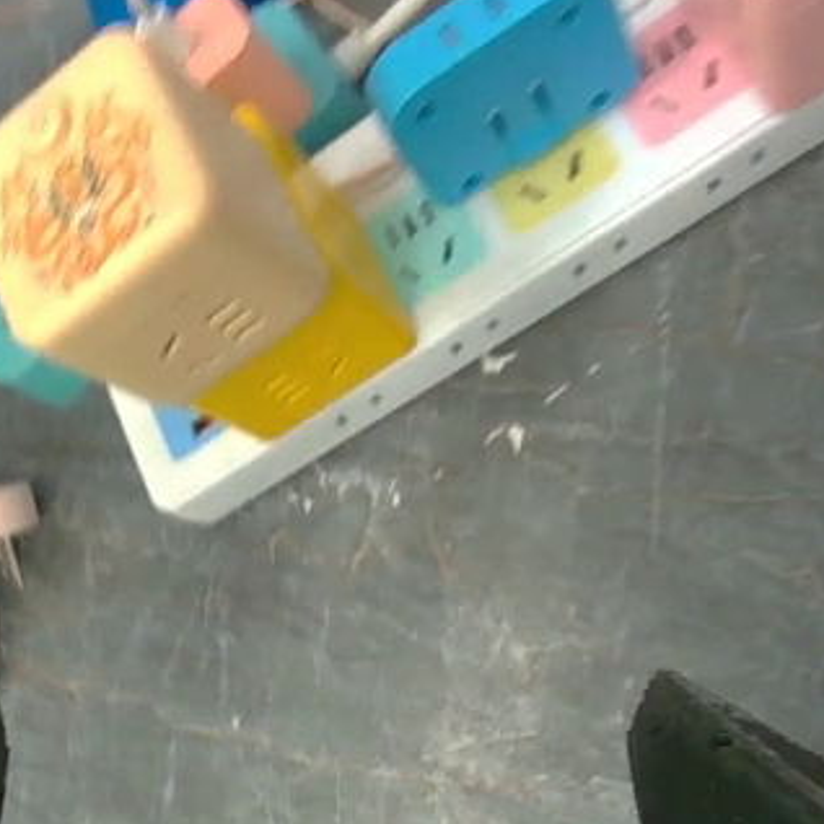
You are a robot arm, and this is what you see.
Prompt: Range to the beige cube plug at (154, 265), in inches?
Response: Around 9.0 in.

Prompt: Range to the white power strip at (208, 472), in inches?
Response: Around 13.9 in.

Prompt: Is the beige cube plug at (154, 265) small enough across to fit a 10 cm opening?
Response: yes

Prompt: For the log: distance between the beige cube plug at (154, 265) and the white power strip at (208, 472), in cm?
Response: ~12.8 cm

